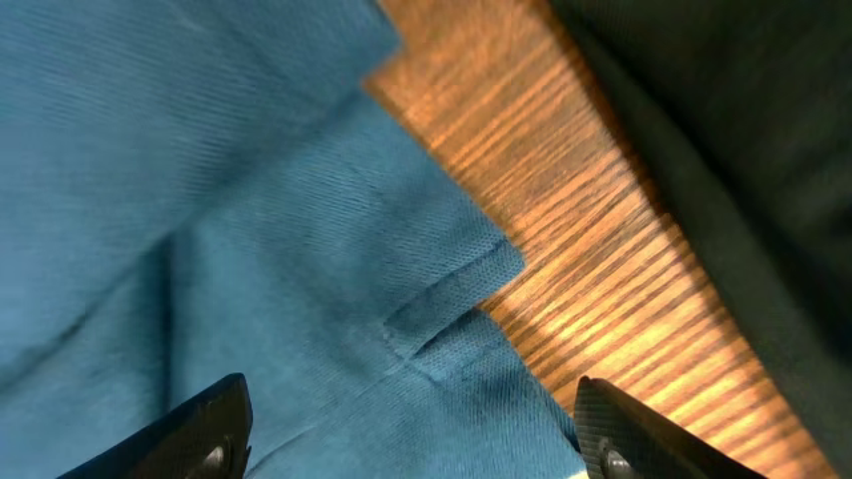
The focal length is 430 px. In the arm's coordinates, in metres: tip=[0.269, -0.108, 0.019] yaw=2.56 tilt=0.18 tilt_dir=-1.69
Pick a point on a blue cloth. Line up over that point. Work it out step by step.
Blue cloth: at (244, 234)
Spot straight below the gripper: (430, 333)
Error right in the picture ~ -0.054 m
Error up in the picture ~ 0.027 m
Picture right, in the arm's axes = (cos(yaw), sin(yaw)) = (cos(2.56), sin(2.56)) = (-0.836, 0.549)
Picture up, in the arm's axes = (-sin(yaw), cos(yaw)) = (-0.549, -0.836)
Move = error right * picture right + error up * picture up = -0.054 * (-0.836, 0.549) + 0.027 * (-0.549, -0.836) = (0.030, -0.052) m
New position = tip + move = (0.269, -0.108) + (0.030, -0.052) = (0.299, -0.160) m
Length of the move = sqrt(0.030**2 + (-0.052)**2) = 0.060 m
Already lined up (within 0.02 m)? 0.060 >= 0.02, so no
